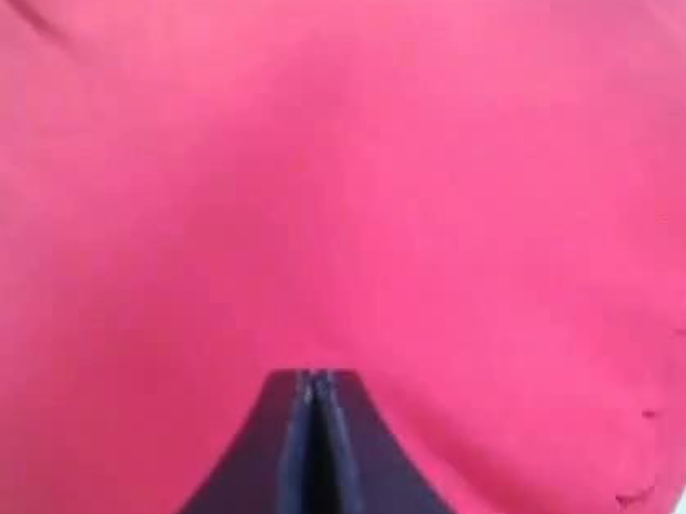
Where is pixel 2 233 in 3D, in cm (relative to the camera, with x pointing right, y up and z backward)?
(-9.1, 0.6, -21.2)

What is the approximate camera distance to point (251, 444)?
0.306 ft

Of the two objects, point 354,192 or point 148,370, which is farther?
point 354,192

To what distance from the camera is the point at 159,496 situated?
8.27 inches

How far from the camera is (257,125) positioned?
257 millimetres

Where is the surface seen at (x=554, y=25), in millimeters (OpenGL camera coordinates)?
(87, 95, -331)

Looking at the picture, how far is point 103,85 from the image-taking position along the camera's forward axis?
9.33 inches

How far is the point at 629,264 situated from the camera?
312mm

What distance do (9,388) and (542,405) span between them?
165 mm

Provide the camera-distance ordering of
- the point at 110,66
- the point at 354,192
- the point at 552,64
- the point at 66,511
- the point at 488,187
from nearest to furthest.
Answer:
the point at 66,511 < the point at 110,66 < the point at 354,192 < the point at 488,187 < the point at 552,64

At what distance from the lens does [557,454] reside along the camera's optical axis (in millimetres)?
266

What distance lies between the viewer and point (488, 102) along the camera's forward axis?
0.996 feet

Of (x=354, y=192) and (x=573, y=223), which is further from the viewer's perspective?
(x=573, y=223)

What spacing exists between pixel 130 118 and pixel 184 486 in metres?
0.107

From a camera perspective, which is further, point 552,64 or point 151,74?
point 552,64

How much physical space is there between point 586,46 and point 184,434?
23.0 centimetres

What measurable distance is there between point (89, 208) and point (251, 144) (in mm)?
56

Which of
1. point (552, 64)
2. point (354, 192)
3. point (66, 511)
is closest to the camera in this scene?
point (66, 511)

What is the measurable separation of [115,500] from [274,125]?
12.3 cm

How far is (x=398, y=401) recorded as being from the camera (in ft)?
0.820

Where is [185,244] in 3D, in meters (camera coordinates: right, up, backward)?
(-0.046, 0.004, -0.235)

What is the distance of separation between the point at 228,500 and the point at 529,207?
0.768ft

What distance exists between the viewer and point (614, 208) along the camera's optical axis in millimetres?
317
